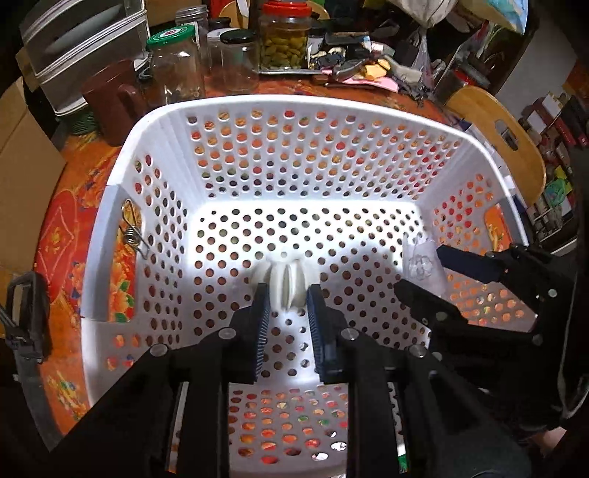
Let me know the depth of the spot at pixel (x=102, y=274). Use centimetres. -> About 8.0 cm.
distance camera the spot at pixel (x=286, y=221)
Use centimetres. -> About 22.2 cm.
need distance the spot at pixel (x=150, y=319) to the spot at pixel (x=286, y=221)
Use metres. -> About 0.151 m.
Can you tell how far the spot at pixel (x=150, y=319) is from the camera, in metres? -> About 0.119 m.
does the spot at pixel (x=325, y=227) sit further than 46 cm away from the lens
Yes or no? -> No.
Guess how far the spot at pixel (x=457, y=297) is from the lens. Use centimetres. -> About 18.7 cm.
